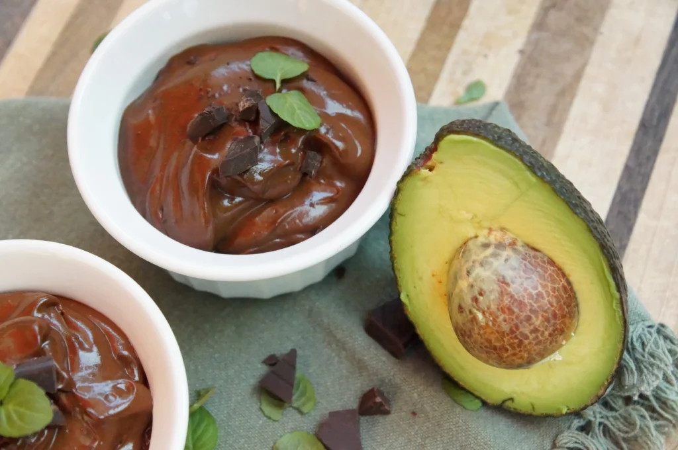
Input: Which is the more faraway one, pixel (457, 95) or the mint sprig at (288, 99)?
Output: pixel (457, 95)
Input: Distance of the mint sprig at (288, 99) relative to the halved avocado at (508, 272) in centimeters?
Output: 8.3 cm
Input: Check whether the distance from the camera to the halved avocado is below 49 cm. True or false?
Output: true
